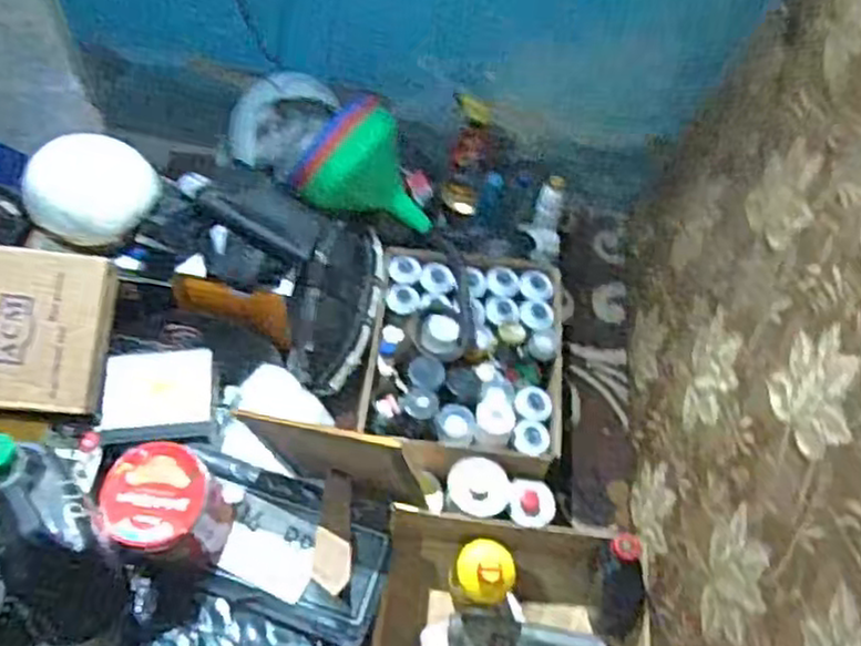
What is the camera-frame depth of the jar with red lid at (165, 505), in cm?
118.8
